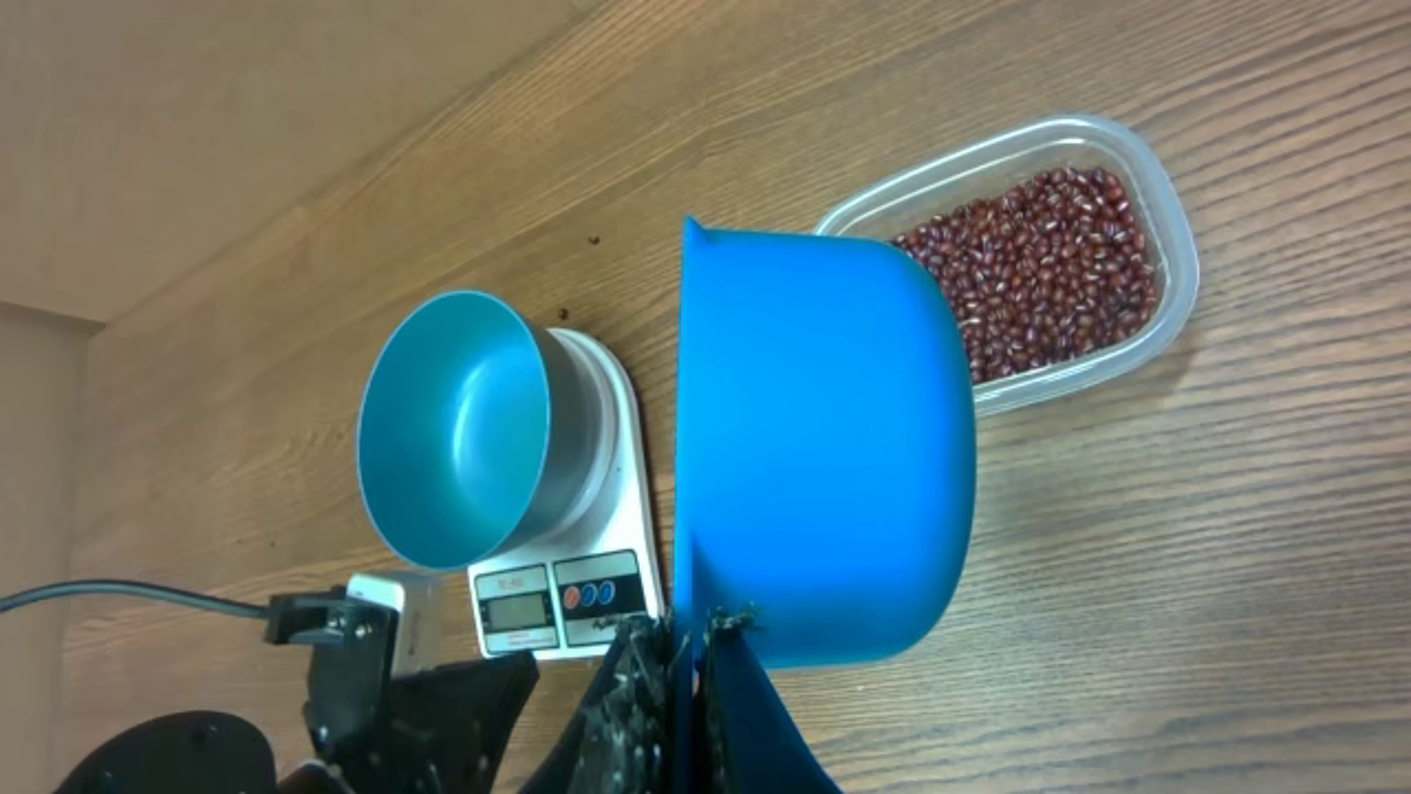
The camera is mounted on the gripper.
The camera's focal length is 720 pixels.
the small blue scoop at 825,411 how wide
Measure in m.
0.042 m wide.
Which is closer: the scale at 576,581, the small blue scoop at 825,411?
The small blue scoop is the nearer one.
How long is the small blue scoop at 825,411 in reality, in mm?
I'd put the small blue scoop at 825,411 at 64 mm.
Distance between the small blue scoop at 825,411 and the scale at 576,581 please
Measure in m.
approx 0.394 m
